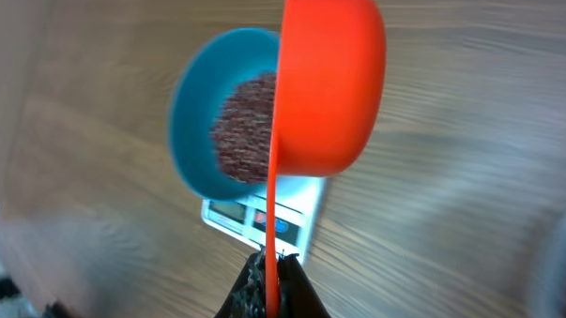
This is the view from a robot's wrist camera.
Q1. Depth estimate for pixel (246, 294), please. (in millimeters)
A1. 67 mm

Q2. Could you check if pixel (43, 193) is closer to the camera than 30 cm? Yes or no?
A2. no

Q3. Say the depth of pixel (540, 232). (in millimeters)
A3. 244 mm

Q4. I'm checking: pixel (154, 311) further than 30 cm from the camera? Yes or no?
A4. yes

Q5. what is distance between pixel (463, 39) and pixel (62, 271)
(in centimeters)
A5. 75.4 cm

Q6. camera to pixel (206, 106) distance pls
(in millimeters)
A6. 353 mm

